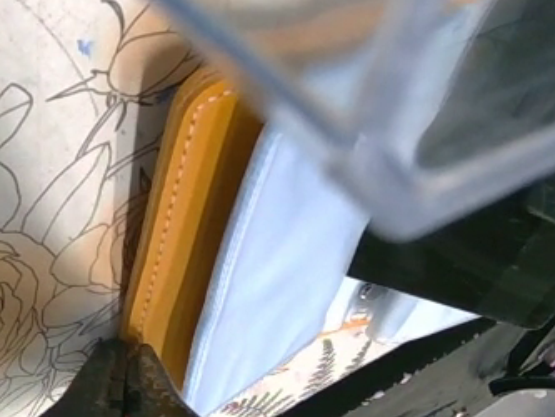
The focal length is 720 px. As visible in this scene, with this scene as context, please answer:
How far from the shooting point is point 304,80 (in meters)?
0.127

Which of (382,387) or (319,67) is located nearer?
(319,67)

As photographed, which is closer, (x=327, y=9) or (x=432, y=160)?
(x=327, y=9)

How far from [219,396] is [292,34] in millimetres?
99

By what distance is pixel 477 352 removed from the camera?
33.7cm

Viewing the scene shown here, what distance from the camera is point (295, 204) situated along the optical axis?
0.478 ft

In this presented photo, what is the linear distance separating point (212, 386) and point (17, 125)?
9.9 centimetres

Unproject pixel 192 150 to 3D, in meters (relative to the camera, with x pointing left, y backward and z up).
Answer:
(0.014, -0.116, 0.009)

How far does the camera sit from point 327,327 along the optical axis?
0.681 ft

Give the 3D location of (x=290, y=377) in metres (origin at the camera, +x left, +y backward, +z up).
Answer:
(-0.004, -0.223, -0.052)

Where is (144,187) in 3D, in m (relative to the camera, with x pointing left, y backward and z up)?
(0.022, -0.119, 0.004)

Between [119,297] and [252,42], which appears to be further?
[119,297]

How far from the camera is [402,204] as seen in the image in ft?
0.554

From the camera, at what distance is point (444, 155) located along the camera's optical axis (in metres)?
0.167

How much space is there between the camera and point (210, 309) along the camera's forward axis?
0.149 meters

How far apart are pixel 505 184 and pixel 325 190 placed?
0.043 m

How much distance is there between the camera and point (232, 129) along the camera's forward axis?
0.121 metres

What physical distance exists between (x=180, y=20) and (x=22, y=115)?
2.6 cm

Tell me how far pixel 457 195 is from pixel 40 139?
10.3cm

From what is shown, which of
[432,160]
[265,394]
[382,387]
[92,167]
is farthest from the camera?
[382,387]

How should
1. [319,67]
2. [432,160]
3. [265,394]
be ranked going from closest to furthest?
[319,67] → [432,160] → [265,394]

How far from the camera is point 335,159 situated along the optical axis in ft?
0.483

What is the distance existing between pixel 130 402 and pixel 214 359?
59mm
